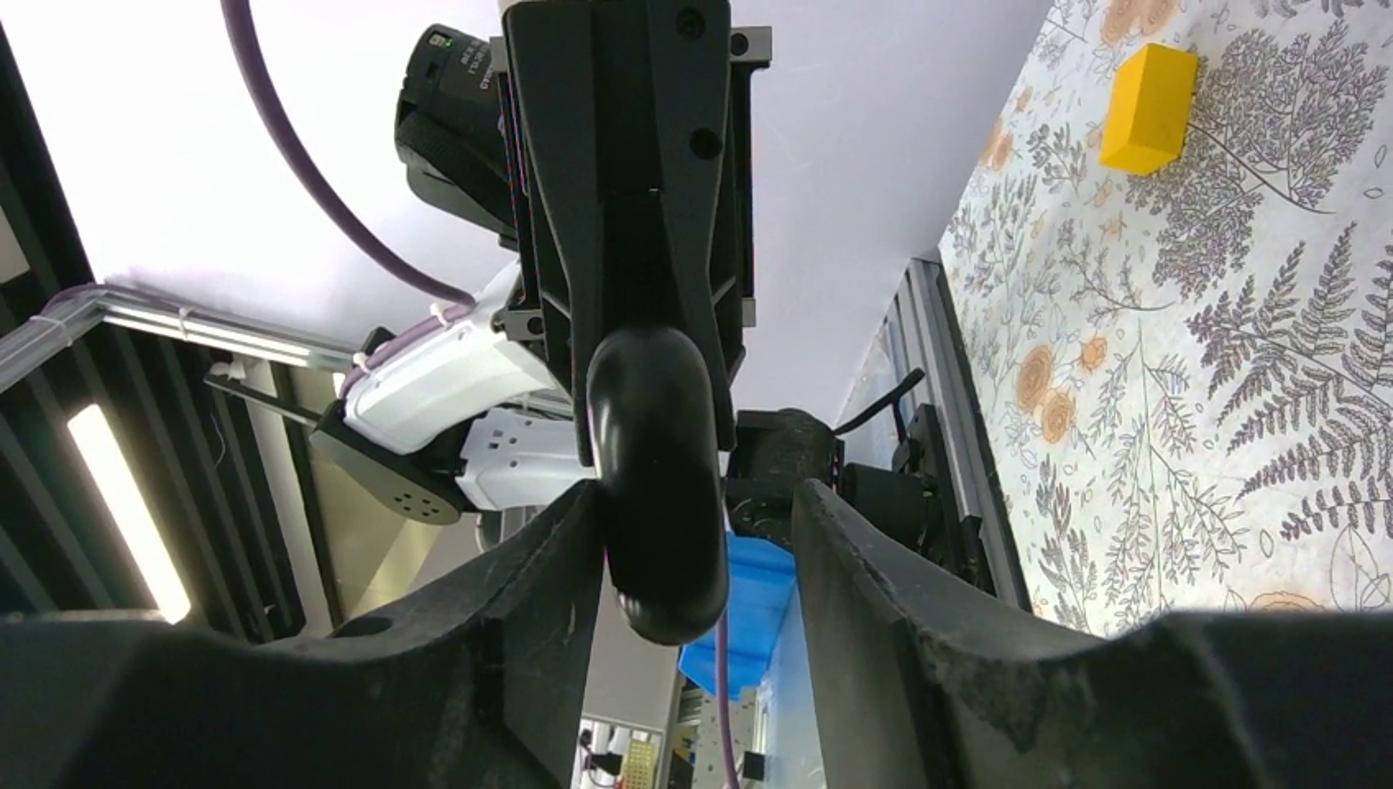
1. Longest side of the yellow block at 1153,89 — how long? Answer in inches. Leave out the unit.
2.2
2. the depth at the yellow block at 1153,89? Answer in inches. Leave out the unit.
12.7
